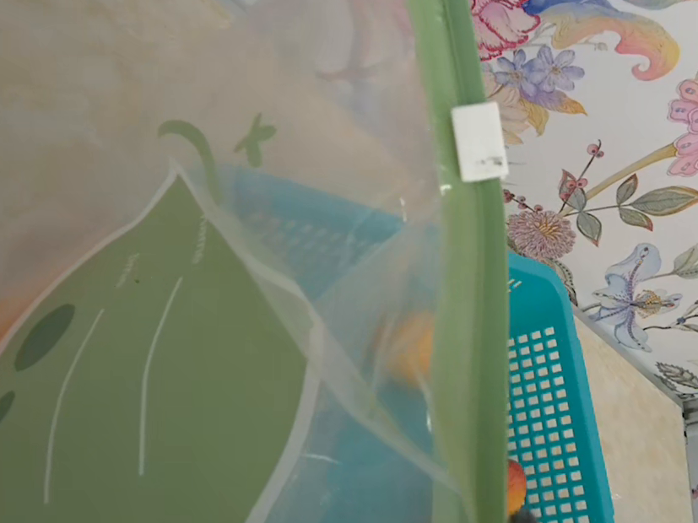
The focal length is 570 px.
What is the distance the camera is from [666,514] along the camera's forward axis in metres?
0.675

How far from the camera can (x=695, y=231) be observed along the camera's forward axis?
0.576 metres

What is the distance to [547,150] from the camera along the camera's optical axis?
55.1cm

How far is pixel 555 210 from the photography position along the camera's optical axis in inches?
24.08

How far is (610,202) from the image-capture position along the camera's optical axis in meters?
0.578

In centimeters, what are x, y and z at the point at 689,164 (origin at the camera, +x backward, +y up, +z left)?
(-51.0, 9.2, -34.4)

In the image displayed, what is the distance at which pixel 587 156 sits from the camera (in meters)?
0.543

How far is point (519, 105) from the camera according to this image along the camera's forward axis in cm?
52.0

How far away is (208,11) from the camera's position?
1.606 feet

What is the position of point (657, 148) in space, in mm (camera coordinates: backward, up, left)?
(-508, 106, -306)

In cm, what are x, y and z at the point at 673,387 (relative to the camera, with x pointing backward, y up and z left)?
(-83.7, -19.7, -52.5)

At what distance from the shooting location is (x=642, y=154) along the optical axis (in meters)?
0.518

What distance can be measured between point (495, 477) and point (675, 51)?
1.487ft
